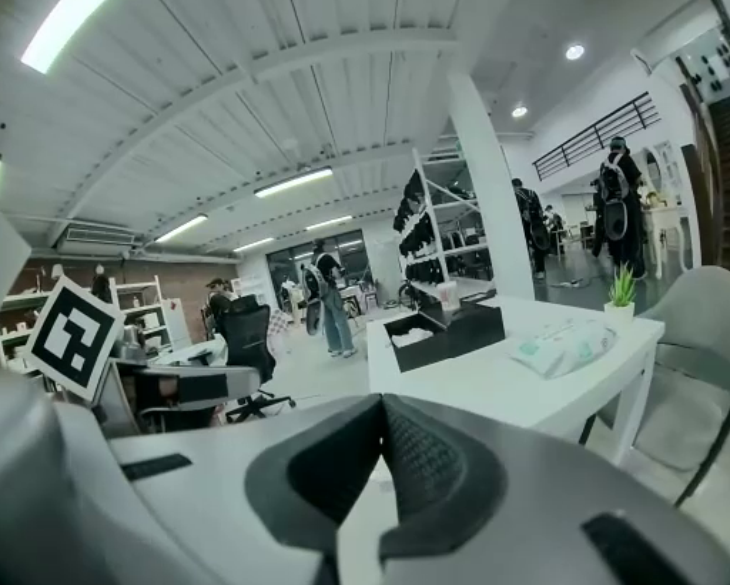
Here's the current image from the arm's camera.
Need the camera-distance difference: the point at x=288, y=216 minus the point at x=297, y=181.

approx. 1.59 metres

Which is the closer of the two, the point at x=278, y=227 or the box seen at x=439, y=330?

the box seen at x=439, y=330

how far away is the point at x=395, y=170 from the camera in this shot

approx. 3.87 metres

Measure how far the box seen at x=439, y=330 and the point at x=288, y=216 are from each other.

approx. 4.76 metres

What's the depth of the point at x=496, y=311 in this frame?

approx. 0.44 metres

